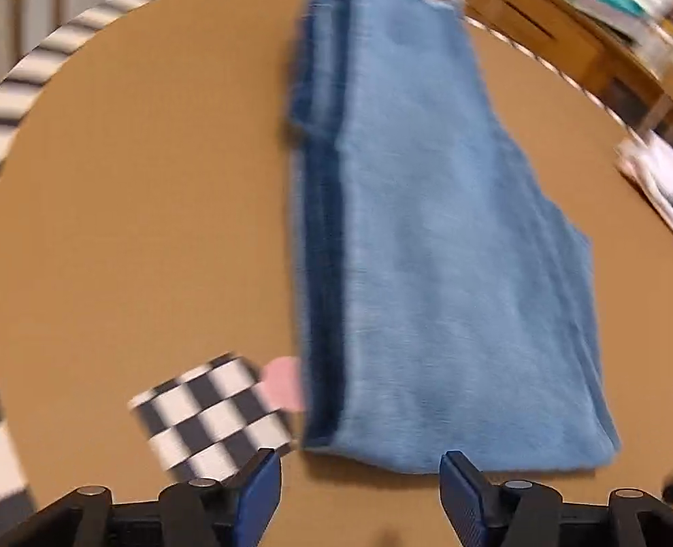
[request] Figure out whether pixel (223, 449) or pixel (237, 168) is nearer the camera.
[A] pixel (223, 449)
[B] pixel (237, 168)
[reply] A
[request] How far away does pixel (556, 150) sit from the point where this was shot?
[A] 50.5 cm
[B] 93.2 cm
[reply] A
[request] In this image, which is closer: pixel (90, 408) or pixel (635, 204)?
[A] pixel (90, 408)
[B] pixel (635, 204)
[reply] A
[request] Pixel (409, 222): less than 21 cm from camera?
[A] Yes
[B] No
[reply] B
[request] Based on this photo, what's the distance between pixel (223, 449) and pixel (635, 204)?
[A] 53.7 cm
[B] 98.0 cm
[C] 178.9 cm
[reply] A
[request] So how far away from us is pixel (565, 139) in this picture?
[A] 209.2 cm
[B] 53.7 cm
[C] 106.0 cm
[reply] B
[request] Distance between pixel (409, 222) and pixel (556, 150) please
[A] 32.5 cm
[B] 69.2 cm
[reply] A
